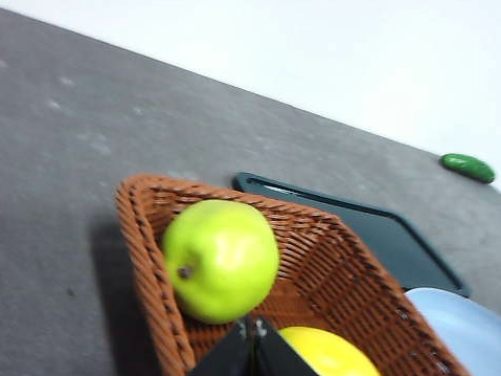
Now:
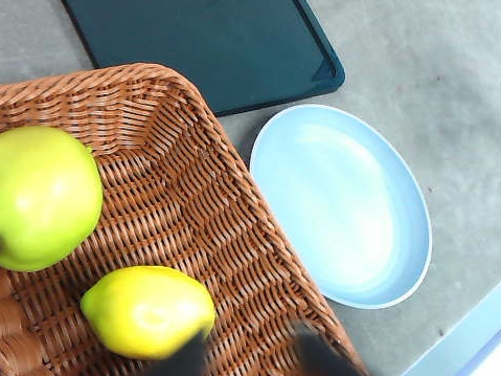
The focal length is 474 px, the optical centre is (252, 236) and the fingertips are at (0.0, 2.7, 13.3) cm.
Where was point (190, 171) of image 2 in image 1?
[343, 298]
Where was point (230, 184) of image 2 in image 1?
[388, 304]
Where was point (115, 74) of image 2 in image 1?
[286, 205]
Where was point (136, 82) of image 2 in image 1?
[302, 216]
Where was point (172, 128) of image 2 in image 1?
[327, 262]
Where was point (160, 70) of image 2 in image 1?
[323, 212]
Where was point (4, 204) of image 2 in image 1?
[211, 229]
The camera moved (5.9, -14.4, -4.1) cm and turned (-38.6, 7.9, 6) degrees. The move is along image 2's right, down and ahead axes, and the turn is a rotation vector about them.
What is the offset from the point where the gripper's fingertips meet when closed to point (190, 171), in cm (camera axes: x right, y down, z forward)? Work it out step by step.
Match in image 1: (343, 298)
Lens distortion: small
Corrected for the turn = (343, 298) rotated by (38.6, -7.9, -6) degrees = (271, -57)
Parallax in y = -57 - 171 = -228 px
Pixels from centre = -57 - 236 = -293 px
Depth = (focal length * move down - pixels from centre * move ahead) / parallax = (474 * (-14.4) - (-293) * (-4.1)) / (-228) = (-6825.6 - 1201.3) / (-228) = -8026.9 / (-228) = 35.2 cm
Right of the camera = (x - centre x) * depth / focal length = (190 - 252) * 35.2 / 474 = -4.6 cm
Down from the camera = (y - centre y) * depth / focal length = (171 - 236) * 35.2 / 474 = -4.8 cm
Offset = (right, down, depth) - fingertips = (-4.6, -4.8, 35.2) - (0.0, 2.7, 13.3) = (-4.6, -7.5, 21.9) cm
Would closing now pinch that exact spot? no
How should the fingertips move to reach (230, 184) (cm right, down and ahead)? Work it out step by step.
Match in image 1: (388, 304)
Lens distortion: small
Corrected for the turn = (388, 304) rotated by (38.6, -7.9, -6) degrees = (321, -53)
Parallax in y = -53 - 184 = -237 px
Pixels from centre = -53 - 236 = -289 px
Depth = (focal length * move down - pixels from centre * move ahead) / parallax = (474 * (-14.4) - (-289) * (-4.1)) / (-237) = (-6825.6 - 1184.9) / (-237) = -8010.5 / (-237) = 33.8 cm
Right of the camera = (x - centre x) * depth / focal length = (230 - 252) * 33.8 / 474 = -1.6 cm
Down from the camera = (y - centre y) * depth / focal length = (184 - 236) * 33.8 / 474 = -3.7 cm
Offset = (right, down, depth) - fingertips = (-1.6, -3.7, 33.8) - (0.0, 2.7, 13.3) = (-1.6, -6.4, 20.5) cm
Would closing now pinch that exact spot? no
